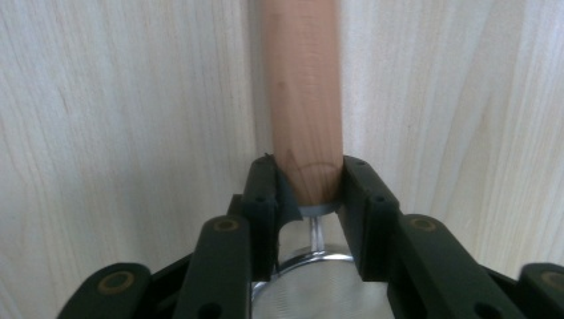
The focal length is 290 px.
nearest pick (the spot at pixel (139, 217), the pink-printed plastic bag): not visible
measured depth of the spot at pixel (246, 148) (cm): 11.6
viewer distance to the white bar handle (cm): white bar handle not found
